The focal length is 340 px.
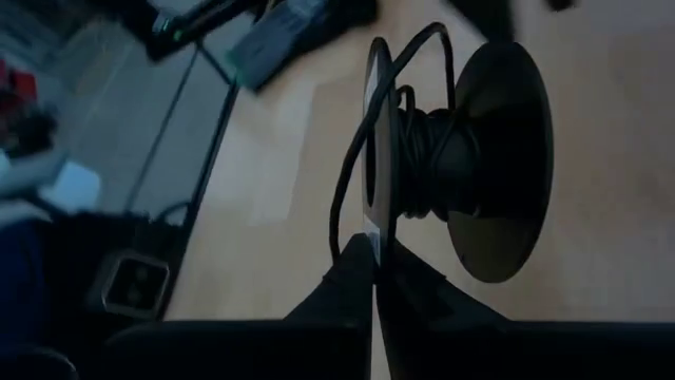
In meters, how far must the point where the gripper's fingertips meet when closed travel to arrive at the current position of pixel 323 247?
0.129

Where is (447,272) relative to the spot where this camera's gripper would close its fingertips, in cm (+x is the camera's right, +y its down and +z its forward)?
(4.7, 2.4, 7.5)

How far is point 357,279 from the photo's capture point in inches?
2.92

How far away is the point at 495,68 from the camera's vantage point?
0.343ft

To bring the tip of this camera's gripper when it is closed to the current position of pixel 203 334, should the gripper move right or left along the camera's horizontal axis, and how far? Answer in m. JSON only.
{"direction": "left", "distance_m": 0.025}

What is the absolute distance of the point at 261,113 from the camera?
1.172 feet

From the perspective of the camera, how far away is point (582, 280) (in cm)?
15.2

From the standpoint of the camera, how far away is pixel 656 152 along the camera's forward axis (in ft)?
0.523

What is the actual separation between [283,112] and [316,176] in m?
0.101

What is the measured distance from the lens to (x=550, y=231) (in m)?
0.167

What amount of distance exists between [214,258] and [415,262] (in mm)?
243

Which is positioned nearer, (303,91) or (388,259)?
(388,259)

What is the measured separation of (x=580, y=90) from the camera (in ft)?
0.629

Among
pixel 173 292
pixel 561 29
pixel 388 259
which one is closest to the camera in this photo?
pixel 388 259

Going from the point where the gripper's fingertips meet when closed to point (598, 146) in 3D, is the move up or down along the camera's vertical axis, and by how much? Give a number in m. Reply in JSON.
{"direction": "up", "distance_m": 0.042}

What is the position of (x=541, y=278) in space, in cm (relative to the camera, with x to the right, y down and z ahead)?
(9.4, 4.0, 16.0)

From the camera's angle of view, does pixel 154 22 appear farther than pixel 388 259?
Yes

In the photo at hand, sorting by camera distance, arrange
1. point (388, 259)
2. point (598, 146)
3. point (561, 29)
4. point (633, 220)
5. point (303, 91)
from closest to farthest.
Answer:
point (388, 259) < point (633, 220) < point (598, 146) < point (561, 29) < point (303, 91)

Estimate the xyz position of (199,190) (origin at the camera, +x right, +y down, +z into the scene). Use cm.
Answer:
(-14.5, -0.2, 35.1)

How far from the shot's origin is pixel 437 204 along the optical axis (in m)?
0.105

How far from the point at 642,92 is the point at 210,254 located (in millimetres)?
311

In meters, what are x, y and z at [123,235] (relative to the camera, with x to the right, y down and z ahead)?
(-0.197, 0.039, 0.307)

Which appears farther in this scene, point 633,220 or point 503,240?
point 633,220

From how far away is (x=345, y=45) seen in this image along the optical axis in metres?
0.334

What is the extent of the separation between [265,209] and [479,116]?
0.209 metres

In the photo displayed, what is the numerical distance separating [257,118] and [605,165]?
294mm

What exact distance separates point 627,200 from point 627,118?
4.6 centimetres
